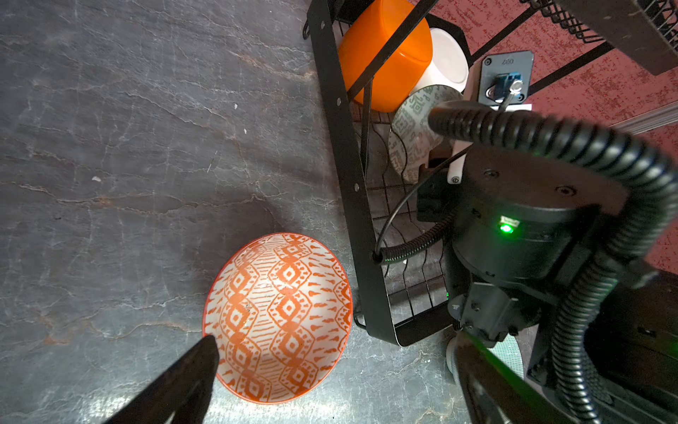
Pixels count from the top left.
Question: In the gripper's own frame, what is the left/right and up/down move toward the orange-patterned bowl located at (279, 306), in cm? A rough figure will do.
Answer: The sideways and vertical offset from the gripper's axis to the orange-patterned bowl located at (279, 306) is 5 cm to the left and 9 cm down.

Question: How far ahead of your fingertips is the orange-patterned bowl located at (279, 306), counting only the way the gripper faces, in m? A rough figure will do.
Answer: Around 0.11 m to go.

